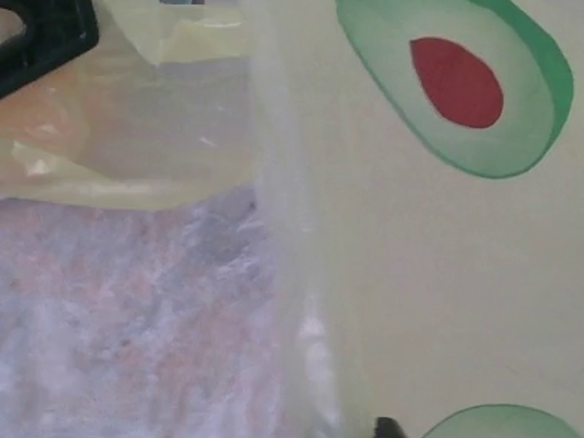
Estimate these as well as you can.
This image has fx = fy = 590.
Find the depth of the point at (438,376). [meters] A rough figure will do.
Depth: 0.20 m.
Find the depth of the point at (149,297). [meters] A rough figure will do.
Depth: 0.30 m.
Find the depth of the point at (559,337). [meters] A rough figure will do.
Depth: 0.20 m.
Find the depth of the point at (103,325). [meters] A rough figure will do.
Depth: 0.31 m.
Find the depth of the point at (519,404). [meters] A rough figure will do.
Depth: 0.20 m.
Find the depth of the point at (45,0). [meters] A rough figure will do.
Depth: 0.13 m.
